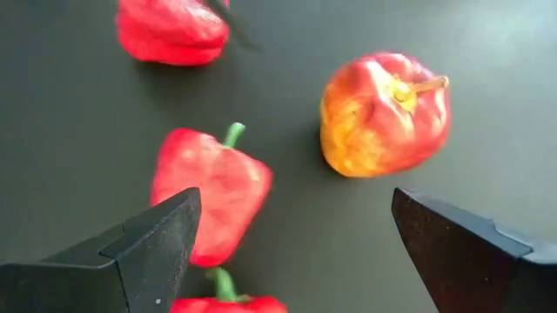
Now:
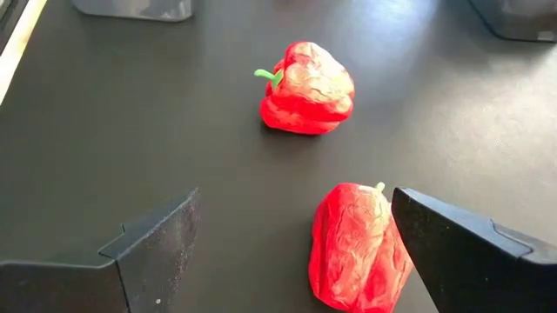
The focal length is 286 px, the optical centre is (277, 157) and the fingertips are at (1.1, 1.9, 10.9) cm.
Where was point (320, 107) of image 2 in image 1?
[182, 34]
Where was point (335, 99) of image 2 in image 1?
[198, 23]
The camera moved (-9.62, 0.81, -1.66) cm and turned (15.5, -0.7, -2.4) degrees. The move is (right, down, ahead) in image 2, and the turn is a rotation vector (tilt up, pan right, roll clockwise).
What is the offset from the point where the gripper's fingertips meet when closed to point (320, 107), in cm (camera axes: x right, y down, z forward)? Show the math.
In image 1: (182, 34)
Lens distortion: small
Corrected for the turn = (182, 34) rotated by (-15.5, 0.7, 2.4) degrees = (196, 115)
Parallax in x = 196 - 320 = -124 px
Pixels from centre = 196 - 277 = -81 px
Depth = (focal length * move right - pixels from centre * move ahead) / parallax = (286 * (-9.62) - (-81) * (-1.66)) / (-124) = (-2751.32 - 134.46) / (-124) = -2885.78 / (-124) = 23.3 cm
Right of the camera = (x - centre x) * depth / focal length = (320 - 277) * 23.3 / 286 = 3.5 cm
Down from the camera = (y - centre y) * depth / focal length = (107 - 157) * 23.3 / 286 = -4.1 cm
Offset = (right, down, depth) - fingertips = (3.5, -4.1, 23.3) - (1.1, 1.9, 10.9) = (2.4, -6.0, 12.4) cm
Between the fingers? no
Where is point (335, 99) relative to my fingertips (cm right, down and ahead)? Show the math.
In image 1: (198, 23)
Lens distortion: small
Corrected for the turn = (198, 23) rotated by (-15.5, 0.7, 2.4) degrees = (212, 106)
Parallax in x = 212 - 335 = -123 px
Pixels from centre = 212 - 277 = -65 px
Depth = (focal length * move right - pixels from centre * move ahead) / parallax = (286 * (-9.62) - (-65) * (-1.66)) / (-123) = (-2751.32 - 107.9) / (-123) = -2859.22 / (-123) = 23.2 cm
Right of the camera = (x - centre x) * depth / focal length = (335 - 277) * 23.2 / 286 = 4.7 cm
Down from the camera = (y - centre y) * depth / focal length = (99 - 157) * 23.2 / 286 = -4.7 cm
Offset = (right, down, depth) - fingertips = (4.7, -4.7, 23.2) - (1.1, 1.9, 10.9) = (3.6, -6.6, 12.3) cm
Between the fingers? no
